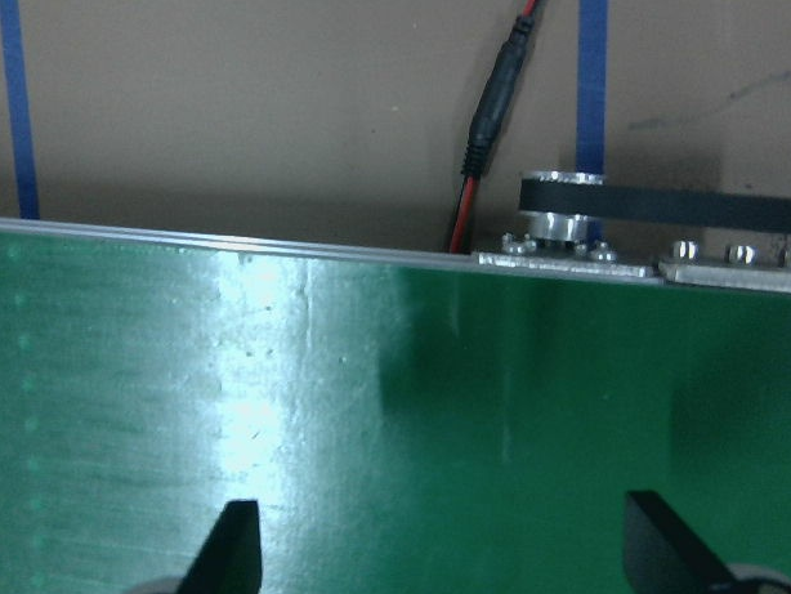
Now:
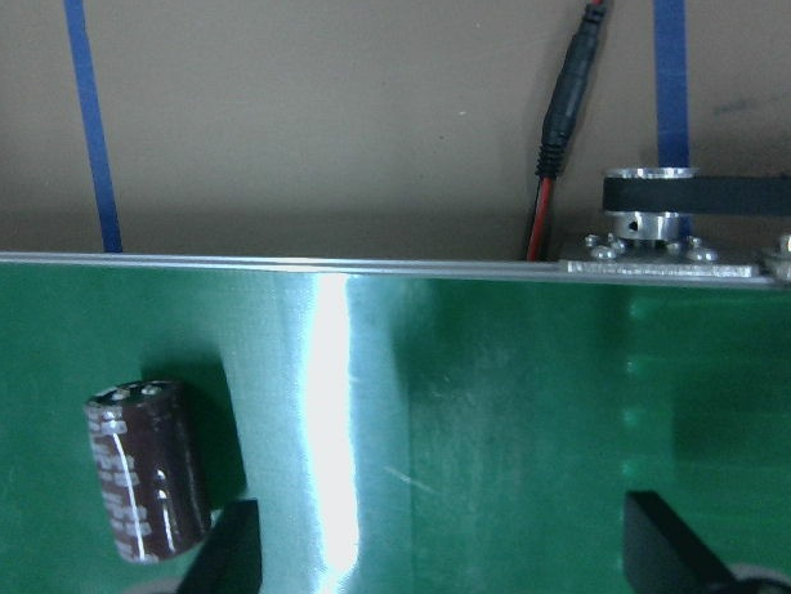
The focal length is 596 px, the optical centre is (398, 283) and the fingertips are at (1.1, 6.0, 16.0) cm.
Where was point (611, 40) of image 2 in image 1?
[538, 51]
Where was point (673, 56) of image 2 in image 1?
[594, 71]
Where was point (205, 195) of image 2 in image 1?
[132, 171]
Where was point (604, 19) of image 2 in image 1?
[533, 31]
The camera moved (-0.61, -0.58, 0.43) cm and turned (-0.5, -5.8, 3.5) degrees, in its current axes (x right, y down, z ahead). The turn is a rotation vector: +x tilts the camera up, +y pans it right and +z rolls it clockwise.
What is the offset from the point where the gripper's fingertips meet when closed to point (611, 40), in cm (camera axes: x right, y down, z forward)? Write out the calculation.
Match in image 1: (538, 51)
Lens distortion: small
With the camera's turn undone = (538, 51) rotated by (0.5, 5.8, -3.5) degrees = (589, 28)
Disparity in x = 589 − 611 = -22 px
Pixels from centre = 589 − 398 = 191 px
Depth = (focal length × move right − pixels from centre × move ahead) / disparity = (596 × (-0.61) − 191 × 0.43) / (-22) = (-363.56 − 82.13) / (-22) = -445.69 / (-22) = 20.3 cm
Right of the camera = (x − centre x) × depth / focal length = (611 − 398) × 20.3 / 596 = 7.3 cm
Down from the camera = (y − centre y) × depth / focal length = (40 − 283) × 20.3 / 596 = -8.3 cm
Offset = (right, down, depth) − fingertips = (7.3, -8.3, 20.3) − (1.1, 6.0, 16.0) = (6.2, -14.3, 4.3) cm
Between the fingers? no
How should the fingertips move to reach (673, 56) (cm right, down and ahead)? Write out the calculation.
Match in image 1: (594, 71)
Lens distortion: small
With the camera's turn undone = (594, 71) rotated by (0.5, 5.8, -3.5) degrees = (650, 43)
Disparity in x = 650 − 673 = -23 px
Pixels from centre = 650 − 398 = 252 px
Depth = (focal length × move right − pixels from centre × move ahead) / disparity = (596 × (-0.61) − 252 × 0.43) / (-23) = (-363.56 − 108.36) / (-23) = -471.92 / (-23) = 20.5 cm
Right of the camera = (x − centre x) × depth / focal length = (673 − 398) × 20.5 / 596 = 9.5 cm
Down from the camera = (y − centre y) × depth / focal length = (56 − 283) × 20.5 / 596 = -7.8 cm
Offset = (right, down, depth) − fingertips = (9.5, -7.8, 20.5) − (1.1, 6.0, 16.0) = (8.4, -13.8, 4.5) cm
Between the fingers? no
